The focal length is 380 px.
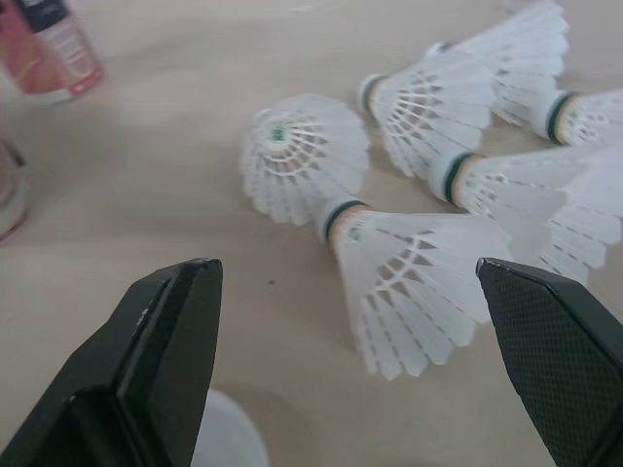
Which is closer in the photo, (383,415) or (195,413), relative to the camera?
(195,413)

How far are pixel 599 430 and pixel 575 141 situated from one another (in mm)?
175

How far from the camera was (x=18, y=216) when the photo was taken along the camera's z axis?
219 mm

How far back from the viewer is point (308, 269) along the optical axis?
168 mm

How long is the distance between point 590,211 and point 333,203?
9.9 cm

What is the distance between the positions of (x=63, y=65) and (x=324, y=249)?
0.900ft

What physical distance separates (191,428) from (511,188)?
0.482ft

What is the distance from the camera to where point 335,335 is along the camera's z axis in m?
0.146

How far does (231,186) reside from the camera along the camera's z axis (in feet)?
0.698

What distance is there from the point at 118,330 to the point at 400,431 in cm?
9.5

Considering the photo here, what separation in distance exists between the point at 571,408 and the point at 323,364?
0.277ft

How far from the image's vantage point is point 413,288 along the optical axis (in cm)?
12.8

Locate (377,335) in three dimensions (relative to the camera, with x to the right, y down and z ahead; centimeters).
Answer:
(2.2, 3.4, 13.0)

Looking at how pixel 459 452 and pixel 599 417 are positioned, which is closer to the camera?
pixel 599 417

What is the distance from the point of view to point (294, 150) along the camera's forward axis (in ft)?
0.626

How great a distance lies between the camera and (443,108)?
190mm

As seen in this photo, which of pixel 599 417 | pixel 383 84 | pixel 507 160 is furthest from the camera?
pixel 383 84

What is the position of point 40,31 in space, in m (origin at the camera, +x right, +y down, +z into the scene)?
(-0.199, -0.150, 0.278)

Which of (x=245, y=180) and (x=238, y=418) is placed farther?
(x=245, y=180)

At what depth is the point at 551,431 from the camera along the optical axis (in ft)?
0.236

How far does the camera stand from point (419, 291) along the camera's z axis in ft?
0.420

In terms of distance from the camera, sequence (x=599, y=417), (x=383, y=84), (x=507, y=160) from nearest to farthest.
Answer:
(x=599, y=417), (x=507, y=160), (x=383, y=84)

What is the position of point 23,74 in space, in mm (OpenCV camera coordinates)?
(-224, -126, 296)
